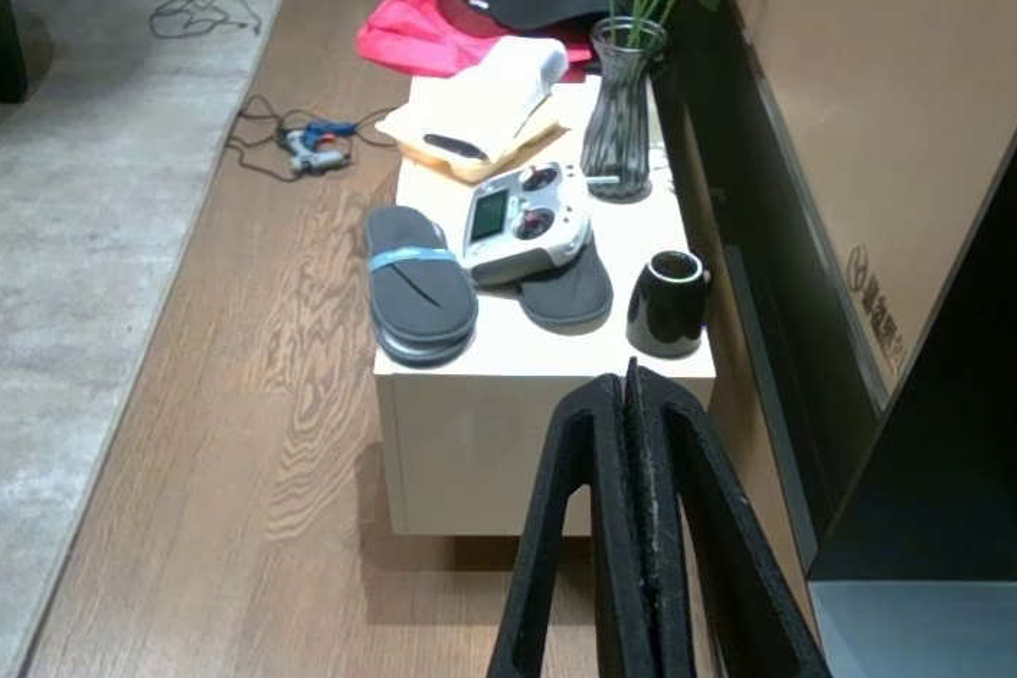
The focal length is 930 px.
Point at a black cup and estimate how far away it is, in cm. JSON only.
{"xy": [666, 313], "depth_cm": 102.8}
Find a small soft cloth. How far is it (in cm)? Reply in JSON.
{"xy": [422, 298], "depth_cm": 103.8}
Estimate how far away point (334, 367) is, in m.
1.589
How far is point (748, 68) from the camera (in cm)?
114.6
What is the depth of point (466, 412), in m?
1.063
